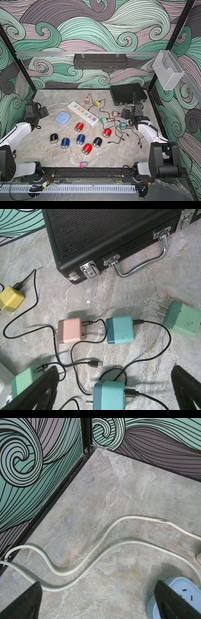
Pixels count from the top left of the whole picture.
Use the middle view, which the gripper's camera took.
Input: Tell me the width of the pastel cube chargers at <120, 329> in the real world.
Output: Just about 4.2 cm.
Input: From where this photo was taken, how far away is the pastel cube chargers at <120, 329>?
Output: Roughly 18.4 cm.
